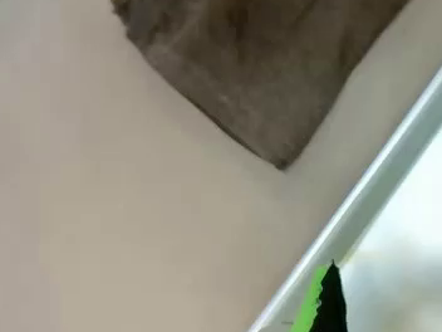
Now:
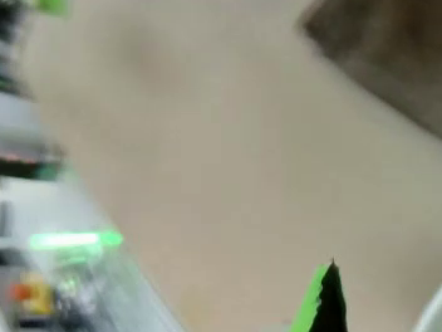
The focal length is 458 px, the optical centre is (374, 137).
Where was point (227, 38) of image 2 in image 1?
[39, 6]
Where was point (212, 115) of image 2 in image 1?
[13, 96]
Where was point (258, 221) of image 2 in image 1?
[50, 229]
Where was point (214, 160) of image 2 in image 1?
[10, 150]
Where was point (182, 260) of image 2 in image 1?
out of view
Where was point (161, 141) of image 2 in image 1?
out of view
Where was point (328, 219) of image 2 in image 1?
[123, 234]
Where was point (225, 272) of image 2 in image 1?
[20, 282]
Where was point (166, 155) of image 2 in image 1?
out of view
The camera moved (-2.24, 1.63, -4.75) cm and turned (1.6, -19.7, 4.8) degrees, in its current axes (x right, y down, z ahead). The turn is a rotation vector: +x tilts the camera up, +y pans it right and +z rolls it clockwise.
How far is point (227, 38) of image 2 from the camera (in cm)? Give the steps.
Match in image 1: (39, 6)
Lens distortion: too large to triangulate
Depth ~ 39.7 cm
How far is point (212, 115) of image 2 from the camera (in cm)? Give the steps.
Match in image 1: (13, 96)
Lens distortion: too large to triangulate
Depth ~ 39.1 cm
